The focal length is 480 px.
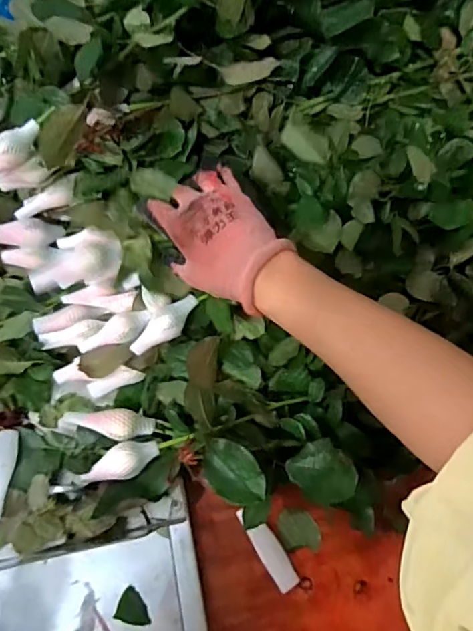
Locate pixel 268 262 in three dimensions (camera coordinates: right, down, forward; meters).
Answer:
(0.025, -0.041, 0.370)

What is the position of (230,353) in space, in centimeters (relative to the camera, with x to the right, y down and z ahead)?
(-0.7, 4.1, 51.9)

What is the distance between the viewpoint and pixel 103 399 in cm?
54.2

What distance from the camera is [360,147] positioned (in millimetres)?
520

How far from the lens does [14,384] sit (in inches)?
21.19

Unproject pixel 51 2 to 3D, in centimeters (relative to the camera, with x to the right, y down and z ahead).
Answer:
(-19.9, -33.6, 51.8)

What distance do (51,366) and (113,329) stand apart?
0.096 m

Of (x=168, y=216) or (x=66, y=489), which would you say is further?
(x=66, y=489)

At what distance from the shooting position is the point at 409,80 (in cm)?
53.4

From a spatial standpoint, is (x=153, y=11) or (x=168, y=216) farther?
(x=153, y=11)

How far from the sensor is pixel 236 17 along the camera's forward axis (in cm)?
45.7

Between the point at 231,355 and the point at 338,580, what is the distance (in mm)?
257

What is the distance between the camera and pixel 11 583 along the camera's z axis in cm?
47.3

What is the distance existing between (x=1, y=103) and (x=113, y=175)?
8.12 inches

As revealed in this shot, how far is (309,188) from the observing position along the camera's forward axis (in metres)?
0.466

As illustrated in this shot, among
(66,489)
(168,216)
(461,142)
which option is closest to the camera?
(168,216)

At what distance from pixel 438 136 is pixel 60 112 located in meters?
0.412

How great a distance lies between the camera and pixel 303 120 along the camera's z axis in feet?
1.731

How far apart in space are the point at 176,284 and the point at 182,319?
4.0 cm

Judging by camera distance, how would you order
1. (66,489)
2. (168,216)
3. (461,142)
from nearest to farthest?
(168,216) → (66,489) → (461,142)

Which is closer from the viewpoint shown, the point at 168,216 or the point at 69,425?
the point at 168,216

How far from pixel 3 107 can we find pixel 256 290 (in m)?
0.445

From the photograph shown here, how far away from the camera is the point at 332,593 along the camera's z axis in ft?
1.625
